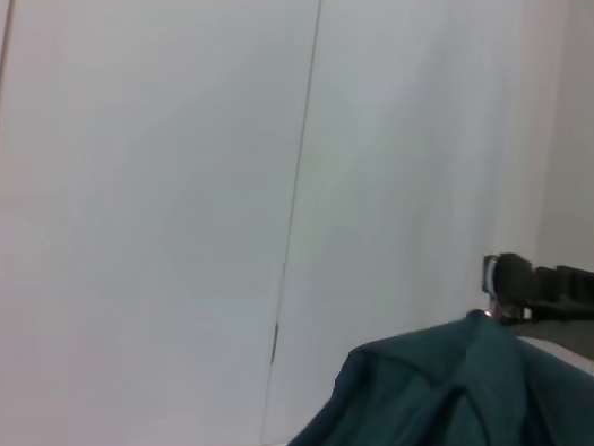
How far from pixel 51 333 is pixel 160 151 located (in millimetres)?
177

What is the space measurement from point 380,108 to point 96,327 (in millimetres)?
526

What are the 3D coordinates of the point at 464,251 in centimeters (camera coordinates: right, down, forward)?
(30.5, 5.3, 127.0)

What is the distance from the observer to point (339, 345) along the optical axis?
910mm

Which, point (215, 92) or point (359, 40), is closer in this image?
point (215, 92)

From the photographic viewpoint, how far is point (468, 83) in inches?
47.13

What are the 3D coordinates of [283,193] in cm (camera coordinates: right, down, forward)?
(-1.5, -3.3, 76.3)

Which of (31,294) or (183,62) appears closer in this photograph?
(31,294)

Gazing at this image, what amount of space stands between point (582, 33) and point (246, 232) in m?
1.29

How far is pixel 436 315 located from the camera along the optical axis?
118.6 centimetres

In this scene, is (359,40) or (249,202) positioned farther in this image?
(359,40)

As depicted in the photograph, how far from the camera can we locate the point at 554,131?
169.8cm

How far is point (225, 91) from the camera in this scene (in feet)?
2.17

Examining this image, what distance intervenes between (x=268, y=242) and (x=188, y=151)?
0.17 m

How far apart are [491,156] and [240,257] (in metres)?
0.79

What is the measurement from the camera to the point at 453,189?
1.19 meters

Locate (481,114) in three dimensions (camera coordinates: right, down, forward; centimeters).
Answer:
(33.6, -19.8, 126.9)

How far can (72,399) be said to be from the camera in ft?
1.79

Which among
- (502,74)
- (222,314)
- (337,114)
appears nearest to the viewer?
(222,314)

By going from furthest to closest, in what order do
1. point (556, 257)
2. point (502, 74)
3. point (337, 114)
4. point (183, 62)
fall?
point (556, 257) → point (502, 74) → point (337, 114) → point (183, 62)

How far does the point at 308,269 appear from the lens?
82.4 cm

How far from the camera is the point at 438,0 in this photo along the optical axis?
1.05m

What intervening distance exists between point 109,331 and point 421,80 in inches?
25.65
